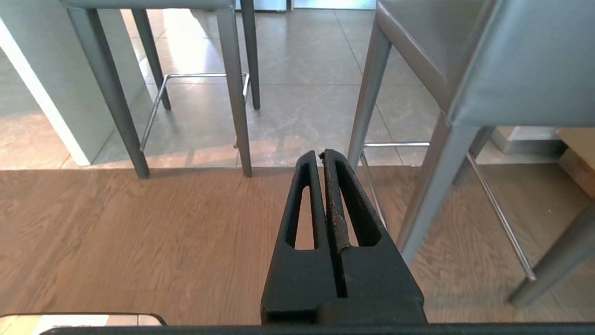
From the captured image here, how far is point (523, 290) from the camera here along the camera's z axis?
72.9 centimetres

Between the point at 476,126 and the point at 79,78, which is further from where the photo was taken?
the point at 79,78

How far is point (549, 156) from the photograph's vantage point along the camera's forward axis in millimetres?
1212

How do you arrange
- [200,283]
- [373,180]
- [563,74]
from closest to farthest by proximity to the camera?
[563,74]
[200,283]
[373,180]

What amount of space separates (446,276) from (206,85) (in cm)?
133.9

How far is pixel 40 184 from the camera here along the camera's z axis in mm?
1002

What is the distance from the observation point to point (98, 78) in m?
0.783

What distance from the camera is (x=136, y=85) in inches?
56.54

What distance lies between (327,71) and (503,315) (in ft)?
4.461

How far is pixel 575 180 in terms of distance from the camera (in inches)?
43.98

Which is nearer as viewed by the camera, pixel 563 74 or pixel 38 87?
pixel 563 74

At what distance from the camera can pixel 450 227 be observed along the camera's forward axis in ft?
3.109

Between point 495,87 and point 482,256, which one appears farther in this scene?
point 482,256

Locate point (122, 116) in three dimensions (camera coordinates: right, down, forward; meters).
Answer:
(-0.524, -0.153, 0.866)

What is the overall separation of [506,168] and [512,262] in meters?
0.438

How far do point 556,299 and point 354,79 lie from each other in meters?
1.249

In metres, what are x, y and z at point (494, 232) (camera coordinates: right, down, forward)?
(0.608, 0.200, 0.938)

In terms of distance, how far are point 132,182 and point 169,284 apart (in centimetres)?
42.8

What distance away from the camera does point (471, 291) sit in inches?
31.43

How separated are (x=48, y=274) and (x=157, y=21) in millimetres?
2003

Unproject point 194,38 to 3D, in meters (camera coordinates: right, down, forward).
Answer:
(-0.710, -0.864, 1.974)

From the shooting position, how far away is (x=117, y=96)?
0.829 meters

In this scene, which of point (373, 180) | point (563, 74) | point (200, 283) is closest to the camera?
point (563, 74)
